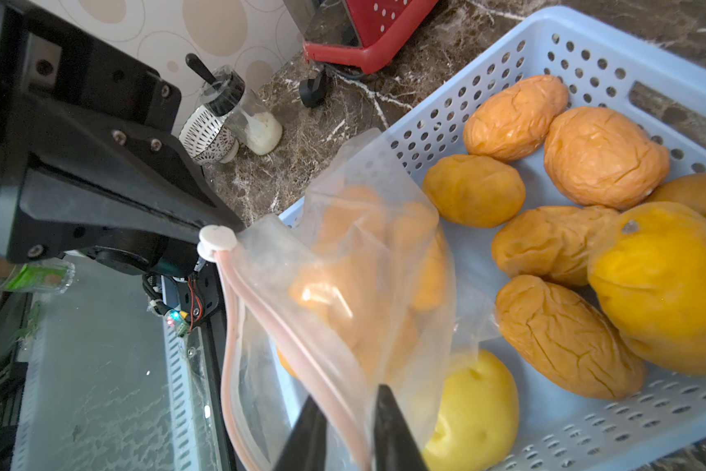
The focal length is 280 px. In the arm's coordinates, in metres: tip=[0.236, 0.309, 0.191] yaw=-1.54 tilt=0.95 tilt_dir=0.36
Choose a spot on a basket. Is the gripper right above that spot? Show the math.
Basket: pixel (584, 440)
Spot straight below the gripper: (350, 402)
Offset right in the image ≈ 0.091 m
Offset up in the image ≈ -0.023 m
Image right, in the arm's axes = (cos(yaw), sin(yaw)) = (cos(-1.54), sin(-1.54)) = (0.031, -1.000)
Image up, in the arm's axes = (-sin(yaw), cos(yaw)) = (1.000, 0.031)
Move = offset right · image right + offset up · image up = 0.091 · (0.031, -1.000) + (-0.023) · (1.000, 0.031) = (-0.020, -0.092) m
Goal = tip + move = (0.236, 0.309) + (-0.020, -0.092) = (0.216, 0.217) m
Distance to move = √((-0.020)² + (-0.092)²) = 0.094 m
Lined up (within 0.02 m)? 0.094 ≥ 0.02, so no
